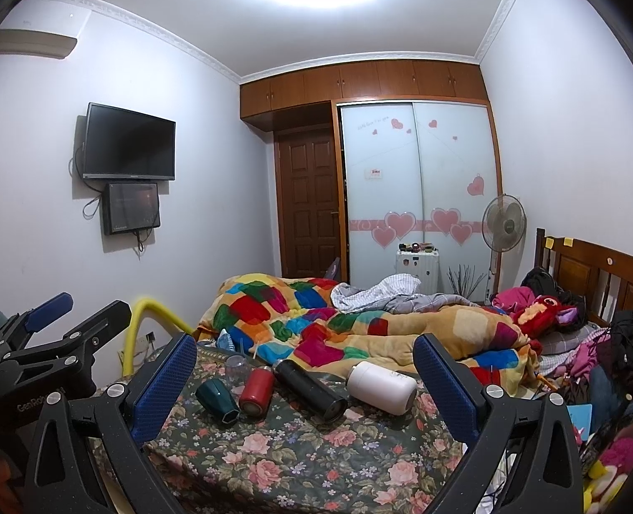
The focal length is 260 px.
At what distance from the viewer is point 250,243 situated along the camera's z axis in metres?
2.774

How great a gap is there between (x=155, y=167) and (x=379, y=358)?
5.380 feet

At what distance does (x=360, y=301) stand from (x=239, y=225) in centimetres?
173.5

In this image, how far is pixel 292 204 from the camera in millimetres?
3173

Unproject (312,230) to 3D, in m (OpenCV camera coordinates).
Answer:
(-0.048, -0.320, 3.162)

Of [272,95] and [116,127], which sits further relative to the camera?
[272,95]

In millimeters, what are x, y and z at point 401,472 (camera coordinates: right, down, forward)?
(149, 357, 301)

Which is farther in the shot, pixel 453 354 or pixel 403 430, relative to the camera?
pixel 453 354

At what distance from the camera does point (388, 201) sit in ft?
7.460

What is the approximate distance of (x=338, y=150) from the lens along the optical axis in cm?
228.1

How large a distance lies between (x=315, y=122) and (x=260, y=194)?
1.100m

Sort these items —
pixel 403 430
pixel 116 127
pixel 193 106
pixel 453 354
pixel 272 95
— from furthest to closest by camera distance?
1. pixel 272 95
2. pixel 193 106
3. pixel 116 127
4. pixel 453 354
5. pixel 403 430

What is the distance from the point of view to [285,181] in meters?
3.146

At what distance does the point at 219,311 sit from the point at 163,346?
835 mm

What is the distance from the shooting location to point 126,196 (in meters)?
1.157

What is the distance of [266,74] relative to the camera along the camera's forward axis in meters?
2.256

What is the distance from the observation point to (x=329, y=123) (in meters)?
2.822

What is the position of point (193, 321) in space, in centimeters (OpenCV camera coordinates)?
(-97.1, 51.2, 183.1)

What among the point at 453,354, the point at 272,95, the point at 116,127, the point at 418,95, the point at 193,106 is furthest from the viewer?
the point at 272,95

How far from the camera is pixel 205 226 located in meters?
2.024

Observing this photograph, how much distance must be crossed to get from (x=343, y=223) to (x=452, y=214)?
1033 millimetres

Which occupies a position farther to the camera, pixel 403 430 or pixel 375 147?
pixel 375 147

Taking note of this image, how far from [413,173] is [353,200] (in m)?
0.627
